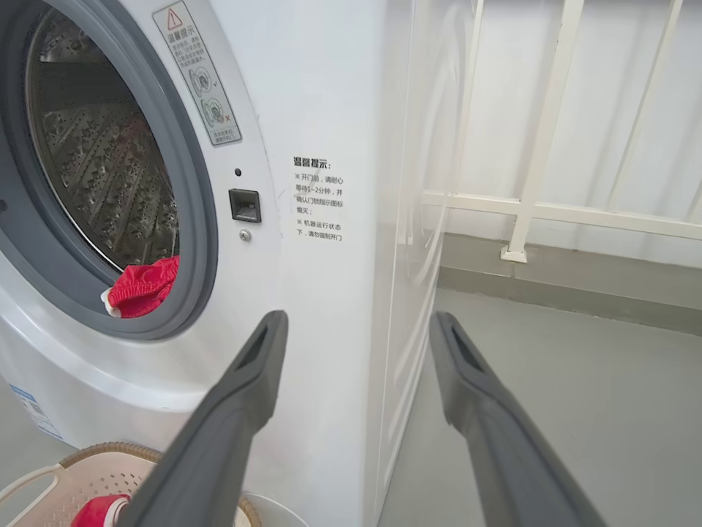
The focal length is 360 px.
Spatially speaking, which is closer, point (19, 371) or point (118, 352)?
point (118, 352)

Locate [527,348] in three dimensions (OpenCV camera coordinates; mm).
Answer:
(432, 207, 869)

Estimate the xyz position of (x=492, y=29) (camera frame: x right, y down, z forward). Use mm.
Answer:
(374, -614, 996)

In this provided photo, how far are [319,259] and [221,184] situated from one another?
0.320ft

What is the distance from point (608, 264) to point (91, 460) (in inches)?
53.08

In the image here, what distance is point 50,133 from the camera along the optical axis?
1.823 ft

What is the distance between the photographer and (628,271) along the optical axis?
3.551 ft

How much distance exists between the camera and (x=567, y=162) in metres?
1.060

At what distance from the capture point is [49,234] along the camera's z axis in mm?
459

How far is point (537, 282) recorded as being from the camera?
103.1 centimetres

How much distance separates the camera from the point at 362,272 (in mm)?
226

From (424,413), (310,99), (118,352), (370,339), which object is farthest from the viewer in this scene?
(424,413)

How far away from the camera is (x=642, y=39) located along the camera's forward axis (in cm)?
90.6

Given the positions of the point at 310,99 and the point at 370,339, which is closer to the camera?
the point at 310,99

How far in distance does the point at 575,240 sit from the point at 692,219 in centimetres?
28.9

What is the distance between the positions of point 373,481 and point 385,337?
0.189 metres

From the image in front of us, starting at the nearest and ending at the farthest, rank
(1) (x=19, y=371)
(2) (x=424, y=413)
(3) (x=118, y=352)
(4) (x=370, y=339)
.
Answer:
(4) (x=370, y=339) → (3) (x=118, y=352) → (1) (x=19, y=371) → (2) (x=424, y=413)

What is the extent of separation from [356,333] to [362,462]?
14.1cm

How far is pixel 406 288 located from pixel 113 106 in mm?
642

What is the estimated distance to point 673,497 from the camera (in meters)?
0.516

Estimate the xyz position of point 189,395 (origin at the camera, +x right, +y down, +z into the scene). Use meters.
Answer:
(-0.178, 0.147, 0.391)

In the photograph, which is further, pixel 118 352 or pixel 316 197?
pixel 118 352

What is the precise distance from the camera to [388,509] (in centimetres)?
50.9
